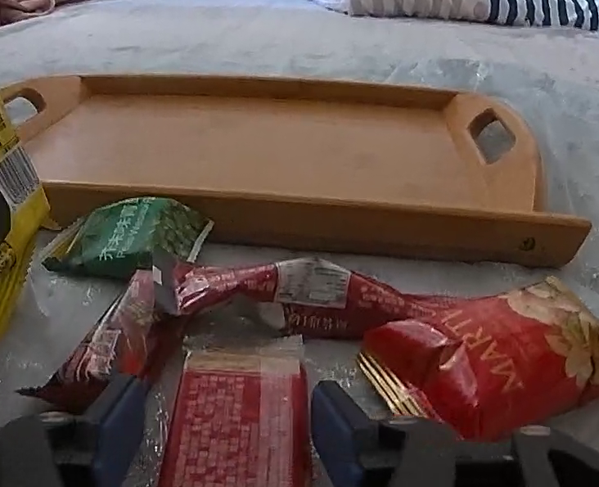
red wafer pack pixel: (236, 441)
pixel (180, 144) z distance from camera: 39 cm
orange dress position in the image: no orange dress visible
